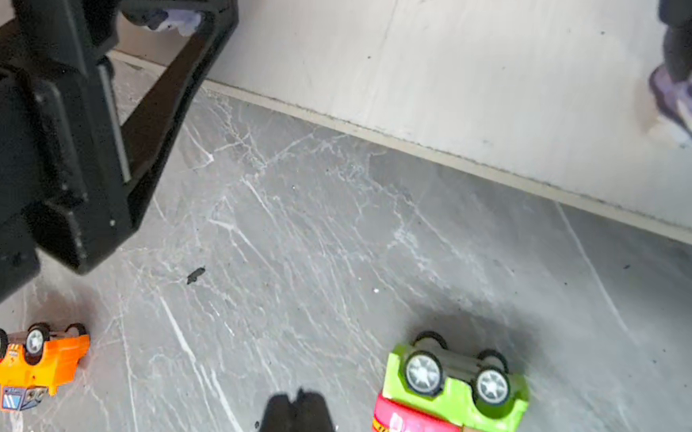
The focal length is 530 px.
Query: Find the depth of point (x=449, y=191).
Result: 0.23 m.
Query: If I drew a straight line from point (x=315, y=222) to point (x=616, y=304), how long would it be?
Result: 0.12 m.
Query: Does point (x=606, y=74) or point (x=315, y=222) sit farther from the camera?
Result: Point (x=315, y=222).
